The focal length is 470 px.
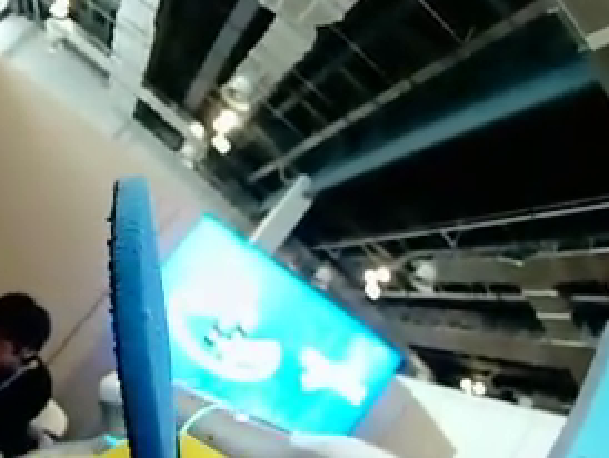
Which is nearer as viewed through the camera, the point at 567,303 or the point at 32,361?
the point at 32,361

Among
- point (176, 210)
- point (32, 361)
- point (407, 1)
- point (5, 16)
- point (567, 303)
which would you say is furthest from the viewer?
point (5, 16)

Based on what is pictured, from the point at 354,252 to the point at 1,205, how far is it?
622.2 centimetres

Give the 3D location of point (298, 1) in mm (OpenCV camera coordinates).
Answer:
(66, -2187, 4208)

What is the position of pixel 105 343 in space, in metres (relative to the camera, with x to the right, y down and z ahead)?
(-0.879, 0.520, 1.931)

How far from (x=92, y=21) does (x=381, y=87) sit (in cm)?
461.0

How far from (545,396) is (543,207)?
3082 millimetres

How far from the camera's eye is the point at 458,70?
4655 millimetres

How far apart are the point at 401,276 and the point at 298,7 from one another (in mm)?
4529

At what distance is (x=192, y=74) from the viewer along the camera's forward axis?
6734 millimetres

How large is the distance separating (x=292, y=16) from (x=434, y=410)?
12.282 feet

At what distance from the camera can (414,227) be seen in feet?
21.734

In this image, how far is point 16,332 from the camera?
1.208 metres

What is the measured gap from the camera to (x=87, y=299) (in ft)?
6.480

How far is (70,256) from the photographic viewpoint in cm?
200.0

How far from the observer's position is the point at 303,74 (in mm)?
5897

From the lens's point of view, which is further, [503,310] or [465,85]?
[503,310]

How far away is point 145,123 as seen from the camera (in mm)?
7530

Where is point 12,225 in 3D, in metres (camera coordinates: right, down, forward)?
(-1.387, -0.029, 1.943)

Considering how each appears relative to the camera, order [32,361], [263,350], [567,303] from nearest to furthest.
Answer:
1. [32,361]
2. [263,350]
3. [567,303]

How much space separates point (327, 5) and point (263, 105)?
2696mm

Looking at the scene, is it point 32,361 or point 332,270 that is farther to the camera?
point 332,270

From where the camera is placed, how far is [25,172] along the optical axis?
6.648 ft
